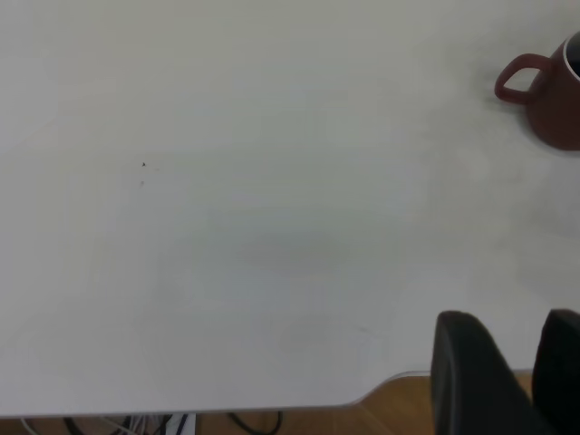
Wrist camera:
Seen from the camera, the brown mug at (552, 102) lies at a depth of 516 millimetres.
